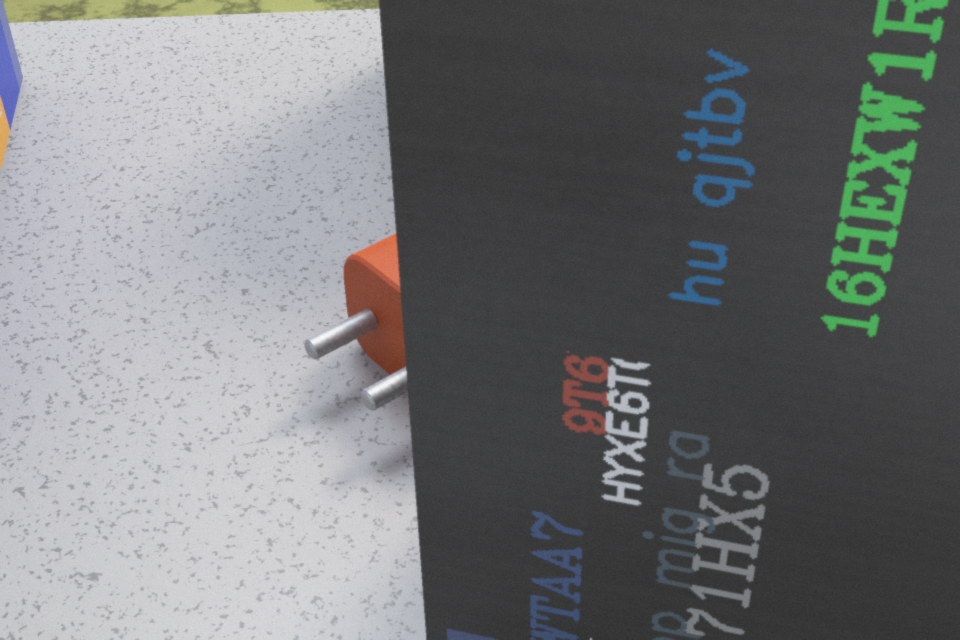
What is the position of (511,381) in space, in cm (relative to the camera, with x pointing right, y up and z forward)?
(0.4, -0.8, 17.0)

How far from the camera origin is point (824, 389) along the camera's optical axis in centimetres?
15.7

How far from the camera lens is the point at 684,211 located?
14.7 centimetres

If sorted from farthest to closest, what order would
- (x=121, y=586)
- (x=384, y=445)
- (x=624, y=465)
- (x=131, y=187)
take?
1. (x=131, y=187)
2. (x=384, y=445)
3. (x=121, y=586)
4. (x=624, y=465)

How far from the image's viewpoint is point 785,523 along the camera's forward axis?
173 mm

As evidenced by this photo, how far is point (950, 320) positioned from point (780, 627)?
2.29 inches

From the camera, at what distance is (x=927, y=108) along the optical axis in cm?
13.2

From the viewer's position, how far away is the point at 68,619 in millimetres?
229

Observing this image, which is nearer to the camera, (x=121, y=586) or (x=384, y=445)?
(x=121, y=586)

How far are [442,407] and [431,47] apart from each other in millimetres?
52

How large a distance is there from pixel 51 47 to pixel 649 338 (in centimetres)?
28.1

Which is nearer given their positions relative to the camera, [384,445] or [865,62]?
[865,62]

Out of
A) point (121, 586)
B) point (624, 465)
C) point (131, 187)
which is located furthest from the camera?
point (131, 187)

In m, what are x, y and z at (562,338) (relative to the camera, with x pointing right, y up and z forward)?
(0.010, -0.002, 0.163)

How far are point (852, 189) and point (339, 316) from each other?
0.546ft

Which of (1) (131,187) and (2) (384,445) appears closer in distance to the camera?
(2) (384,445)

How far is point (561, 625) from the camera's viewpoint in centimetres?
19.8

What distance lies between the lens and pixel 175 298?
0.973ft

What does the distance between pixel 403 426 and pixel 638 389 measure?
0.106m

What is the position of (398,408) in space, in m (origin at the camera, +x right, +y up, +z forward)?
(-0.016, -0.018, 0.268)

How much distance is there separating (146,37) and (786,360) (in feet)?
0.929

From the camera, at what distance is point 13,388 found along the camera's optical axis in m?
0.275

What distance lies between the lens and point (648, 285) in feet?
0.507
